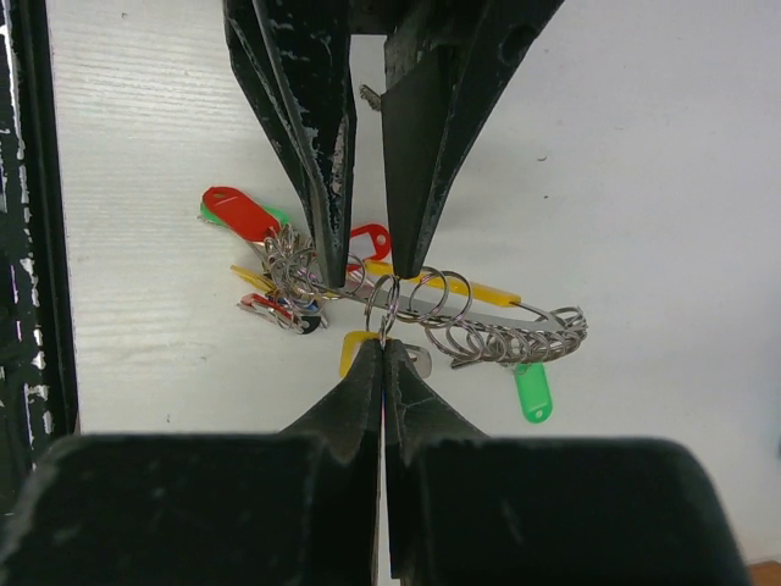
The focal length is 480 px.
To move the view from the green-tagged key @ column 530, row 375 over to the red tag @ column 228, row 204, should the camera pan left or right? left
If a vertical line swept across the image from right to left, which would it hit last: the green-tagged key @ column 530, row 375 or the red tag @ column 228, row 204? the red tag
